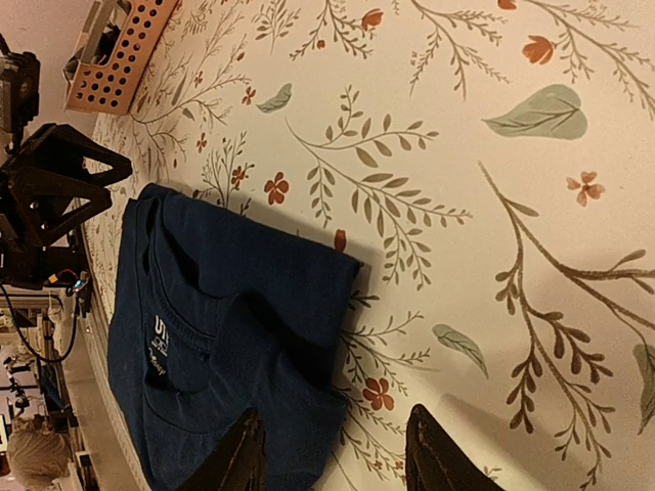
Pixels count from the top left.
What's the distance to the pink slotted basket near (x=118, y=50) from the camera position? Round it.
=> I'd say 0.30 m.
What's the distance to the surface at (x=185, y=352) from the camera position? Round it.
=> I'd say 0.17 m.
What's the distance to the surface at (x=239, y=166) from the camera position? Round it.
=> I'd say 0.19 m.
